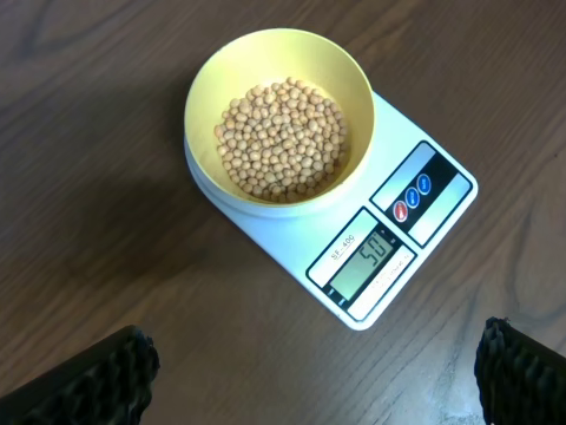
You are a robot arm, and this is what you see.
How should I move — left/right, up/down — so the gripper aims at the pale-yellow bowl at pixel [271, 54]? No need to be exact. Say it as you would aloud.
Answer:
Left by one inch, then up by two inches.
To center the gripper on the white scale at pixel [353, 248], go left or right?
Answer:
Right.
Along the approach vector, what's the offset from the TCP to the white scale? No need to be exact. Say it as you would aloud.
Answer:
Seven inches.
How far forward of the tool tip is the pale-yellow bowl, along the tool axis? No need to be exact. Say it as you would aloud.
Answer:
Nine inches.
